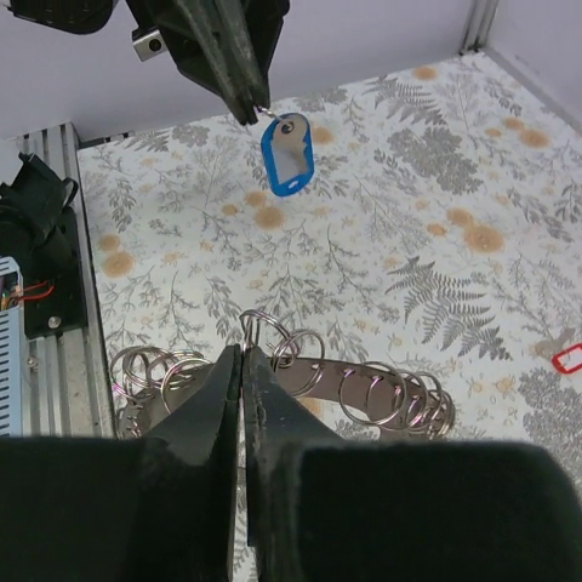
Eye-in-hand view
the red key tag @ column 580, row 354 depth (from camera): 47.9 cm
the blue tag @ column 286, row 140 depth (from camera): 18.2 cm
measured distance the red key tag @ column 580, row 354 to the blue tag @ column 286, row 140: 45.7 cm
